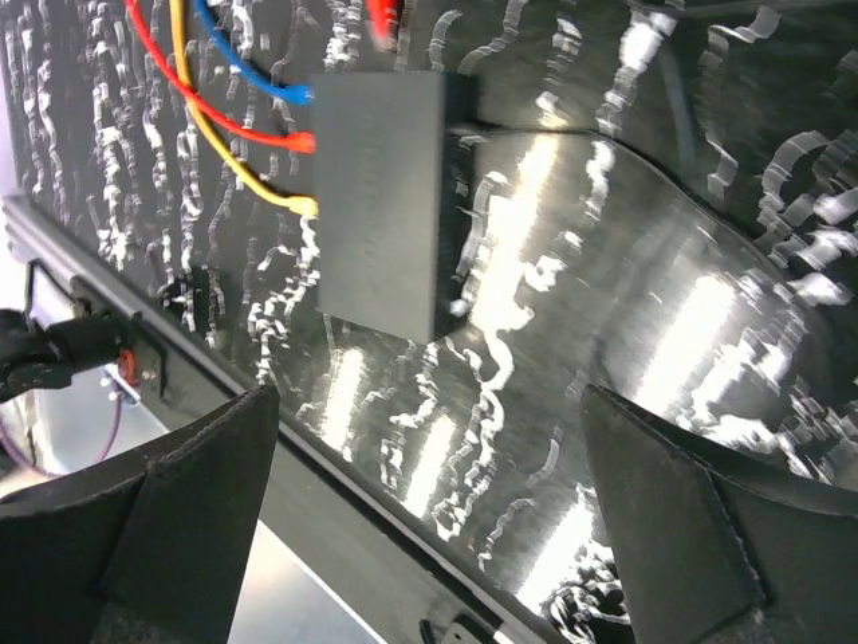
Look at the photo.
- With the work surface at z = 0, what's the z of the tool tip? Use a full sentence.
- To bring its tips level with the work surface, the hand must descend 6.6 inches.
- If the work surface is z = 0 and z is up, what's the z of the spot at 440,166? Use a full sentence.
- Measured up from the work surface, the spot at 440,166 is at 0.9 inches.
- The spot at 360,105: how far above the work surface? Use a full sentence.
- Relative to the work surface, the height of the spot at 360,105 is 1.0 inches.
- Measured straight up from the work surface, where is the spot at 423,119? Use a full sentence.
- The spot at 423,119 is 0.9 inches above the work surface.
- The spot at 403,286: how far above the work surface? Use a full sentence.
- Relative to the work surface, the height of the spot at 403,286 is 1.0 inches.
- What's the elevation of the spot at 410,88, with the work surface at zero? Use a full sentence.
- The spot at 410,88 is 0.9 inches above the work surface.
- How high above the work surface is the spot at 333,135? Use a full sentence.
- Measured up from the work surface, the spot at 333,135 is at 1.0 inches.
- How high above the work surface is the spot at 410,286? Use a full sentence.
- The spot at 410,286 is 1.0 inches above the work surface.
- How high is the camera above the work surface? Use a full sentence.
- The lens's height over the work surface is 11.0 inches.
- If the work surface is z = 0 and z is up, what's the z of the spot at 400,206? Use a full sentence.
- Measured up from the work surface, the spot at 400,206 is at 1.0 inches.
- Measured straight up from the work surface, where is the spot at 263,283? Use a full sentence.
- Measured up from the work surface, the spot at 263,283 is at 0.0 inches.
